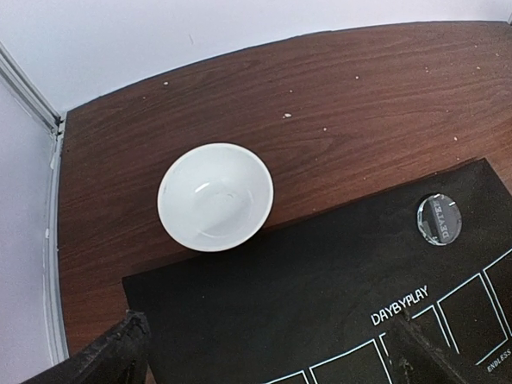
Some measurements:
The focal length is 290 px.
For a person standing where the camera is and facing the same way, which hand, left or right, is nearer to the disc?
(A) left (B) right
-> (B) right
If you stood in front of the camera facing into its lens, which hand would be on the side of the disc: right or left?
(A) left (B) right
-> (A) left
